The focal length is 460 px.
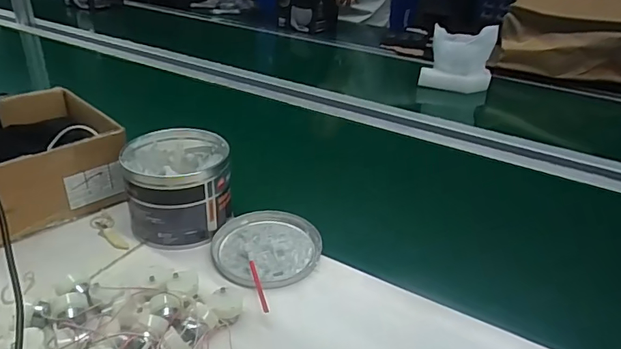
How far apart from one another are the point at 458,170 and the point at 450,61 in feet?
1.061

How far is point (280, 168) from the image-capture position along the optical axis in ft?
5.876

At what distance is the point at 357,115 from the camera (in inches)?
37.07

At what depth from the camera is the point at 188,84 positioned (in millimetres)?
1817

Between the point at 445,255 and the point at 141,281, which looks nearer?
the point at 141,281

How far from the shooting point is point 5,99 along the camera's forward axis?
25.57 inches

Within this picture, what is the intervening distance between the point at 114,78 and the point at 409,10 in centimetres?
140.5

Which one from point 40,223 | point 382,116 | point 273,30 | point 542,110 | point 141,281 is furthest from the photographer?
point 273,30

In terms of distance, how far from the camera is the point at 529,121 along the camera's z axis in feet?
3.848

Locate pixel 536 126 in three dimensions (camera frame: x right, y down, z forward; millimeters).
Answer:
(562, -120, 1153)

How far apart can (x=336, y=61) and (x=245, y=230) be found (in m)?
1.084

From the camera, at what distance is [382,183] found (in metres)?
1.514

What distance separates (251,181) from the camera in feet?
6.093

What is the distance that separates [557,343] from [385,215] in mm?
629

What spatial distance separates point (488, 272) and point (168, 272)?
917 millimetres

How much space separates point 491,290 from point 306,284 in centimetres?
81.7

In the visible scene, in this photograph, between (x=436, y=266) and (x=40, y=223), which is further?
(x=436, y=266)

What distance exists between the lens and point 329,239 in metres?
1.715

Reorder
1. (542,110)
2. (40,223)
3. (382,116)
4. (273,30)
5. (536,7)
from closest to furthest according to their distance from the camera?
(40,223) → (382,116) → (536,7) → (542,110) → (273,30)

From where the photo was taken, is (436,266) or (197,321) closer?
(197,321)

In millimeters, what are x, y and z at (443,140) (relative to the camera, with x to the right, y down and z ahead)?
(245, -64, 854)

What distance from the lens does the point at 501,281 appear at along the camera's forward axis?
3.700 ft

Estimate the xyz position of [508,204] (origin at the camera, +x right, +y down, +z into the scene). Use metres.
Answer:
(0.452, 0.069, 1.055)
